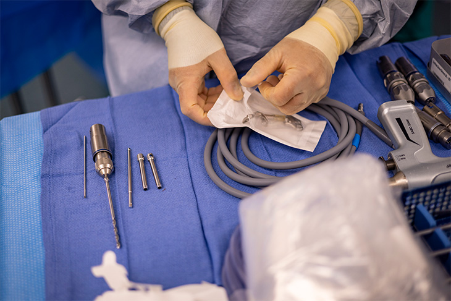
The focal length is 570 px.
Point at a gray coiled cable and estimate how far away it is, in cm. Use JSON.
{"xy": [257, 178], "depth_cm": 89.7}
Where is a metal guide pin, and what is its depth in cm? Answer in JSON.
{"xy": [84, 166], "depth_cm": 95.4}
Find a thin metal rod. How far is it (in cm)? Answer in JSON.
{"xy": [112, 212], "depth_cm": 88.1}
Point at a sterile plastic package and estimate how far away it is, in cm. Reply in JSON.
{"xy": [266, 120], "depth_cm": 99.7}
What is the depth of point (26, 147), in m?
0.998
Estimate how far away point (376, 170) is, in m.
0.701
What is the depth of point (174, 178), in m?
0.936
